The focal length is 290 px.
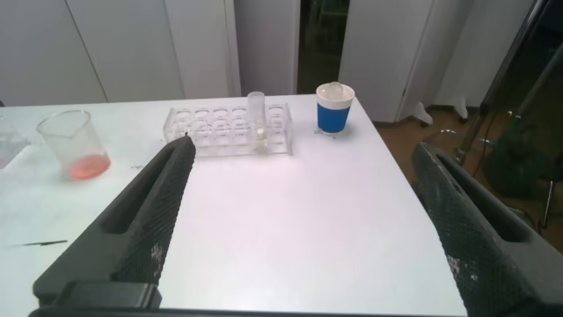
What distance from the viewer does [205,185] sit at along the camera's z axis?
506 millimetres

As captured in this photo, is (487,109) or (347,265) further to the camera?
(487,109)

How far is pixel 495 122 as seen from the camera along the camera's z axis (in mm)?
1901

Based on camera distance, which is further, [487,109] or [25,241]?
[487,109]

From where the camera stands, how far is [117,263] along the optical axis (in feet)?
0.222

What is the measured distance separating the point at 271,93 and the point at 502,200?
1.257 metres

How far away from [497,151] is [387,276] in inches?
58.27

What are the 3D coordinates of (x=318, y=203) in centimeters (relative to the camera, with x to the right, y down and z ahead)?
(6.4, 7.0, 47.4)

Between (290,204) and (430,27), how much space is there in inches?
56.77

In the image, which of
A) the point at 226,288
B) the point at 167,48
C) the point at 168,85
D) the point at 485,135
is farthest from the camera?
the point at 485,135

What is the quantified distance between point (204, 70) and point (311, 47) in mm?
1978

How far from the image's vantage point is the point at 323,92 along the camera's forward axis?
0.593 metres

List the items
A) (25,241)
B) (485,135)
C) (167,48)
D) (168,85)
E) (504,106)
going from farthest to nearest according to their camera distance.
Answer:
1. (504,106)
2. (485,135)
3. (168,85)
4. (167,48)
5. (25,241)

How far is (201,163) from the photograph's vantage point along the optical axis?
551mm

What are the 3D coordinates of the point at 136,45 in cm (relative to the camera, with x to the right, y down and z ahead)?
(-66.0, -53.7, 131.2)

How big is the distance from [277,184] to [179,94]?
1.174m

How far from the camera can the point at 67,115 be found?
1.619 ft

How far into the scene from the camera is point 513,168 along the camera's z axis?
135.9 cm

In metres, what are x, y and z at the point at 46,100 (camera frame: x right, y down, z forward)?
(-1.121, -0.292, 1.358)

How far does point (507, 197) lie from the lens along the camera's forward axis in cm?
140.2

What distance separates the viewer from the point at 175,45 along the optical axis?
4.351ft

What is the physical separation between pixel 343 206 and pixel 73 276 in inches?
17.23

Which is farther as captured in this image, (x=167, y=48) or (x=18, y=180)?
(x=167, y=48)
